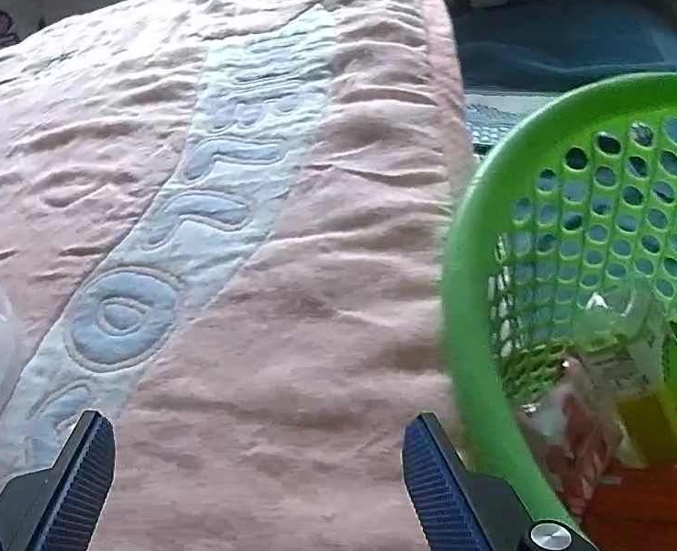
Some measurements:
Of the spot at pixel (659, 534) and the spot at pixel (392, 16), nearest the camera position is the spot at pixel (659, 534).
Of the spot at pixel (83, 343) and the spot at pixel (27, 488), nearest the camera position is the spot at pixel (27, 488).
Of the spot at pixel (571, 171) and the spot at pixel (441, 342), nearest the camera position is the spot at pixel (441, 342).
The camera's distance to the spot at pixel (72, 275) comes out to 25.2 cm.
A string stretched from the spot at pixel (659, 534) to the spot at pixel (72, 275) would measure 34.6 cm.
